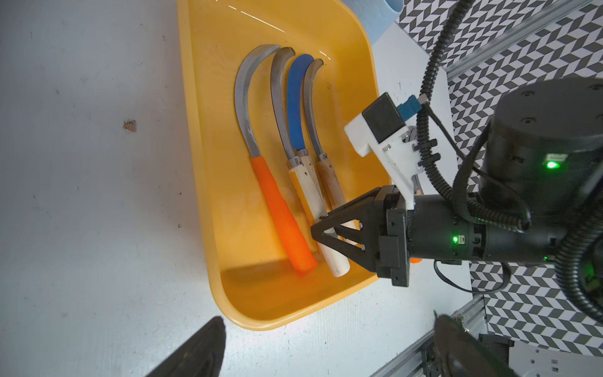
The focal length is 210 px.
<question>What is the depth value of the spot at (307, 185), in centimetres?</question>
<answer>around 25.5 centimetres</answer>
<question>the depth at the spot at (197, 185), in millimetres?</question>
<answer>around 153 millimetres</answer>
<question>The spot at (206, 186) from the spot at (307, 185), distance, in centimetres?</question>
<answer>around 12.3 centimetres</answer>
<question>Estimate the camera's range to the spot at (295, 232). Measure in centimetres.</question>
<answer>around 25.6 centimetres</answer>
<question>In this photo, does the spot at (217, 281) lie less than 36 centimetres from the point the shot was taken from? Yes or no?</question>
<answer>yes</answer>
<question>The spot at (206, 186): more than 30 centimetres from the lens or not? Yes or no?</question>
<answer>no</answer>
